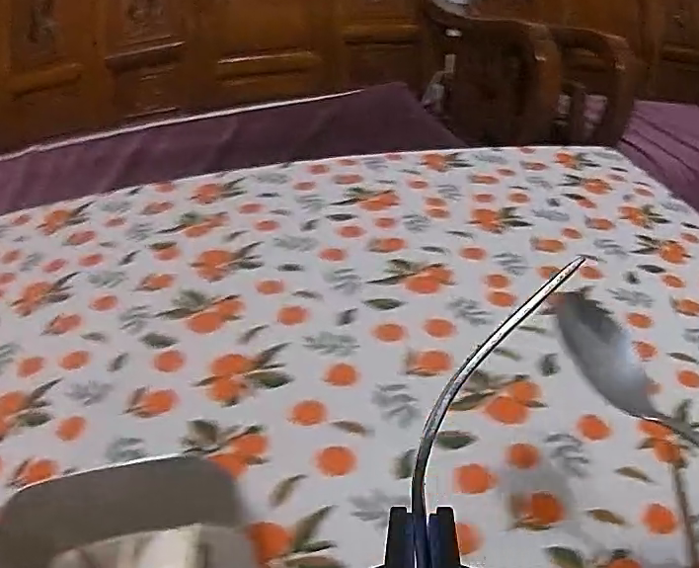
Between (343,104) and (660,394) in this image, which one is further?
(343,104)

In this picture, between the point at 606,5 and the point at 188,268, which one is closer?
the point at 188,268

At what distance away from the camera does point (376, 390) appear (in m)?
0.373

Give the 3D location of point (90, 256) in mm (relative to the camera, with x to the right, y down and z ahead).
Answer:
(-237, -31, 521)

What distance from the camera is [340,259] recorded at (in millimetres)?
499

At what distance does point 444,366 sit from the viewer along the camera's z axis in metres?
0.390

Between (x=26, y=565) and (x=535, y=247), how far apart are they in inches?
17.88

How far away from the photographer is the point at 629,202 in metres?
0.603

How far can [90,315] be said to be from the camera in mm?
445

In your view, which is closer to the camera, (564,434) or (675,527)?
(675,527)

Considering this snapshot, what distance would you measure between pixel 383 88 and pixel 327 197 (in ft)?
2.327

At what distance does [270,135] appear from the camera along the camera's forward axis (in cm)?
105.5

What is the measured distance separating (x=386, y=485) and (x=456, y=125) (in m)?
0.862

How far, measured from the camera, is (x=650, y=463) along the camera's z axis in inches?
12.38

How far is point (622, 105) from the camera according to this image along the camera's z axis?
786mm

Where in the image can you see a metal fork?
(456,379)

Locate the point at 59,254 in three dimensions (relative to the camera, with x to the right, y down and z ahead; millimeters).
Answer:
(-273, -35, 528)

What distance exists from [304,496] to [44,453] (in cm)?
16.8
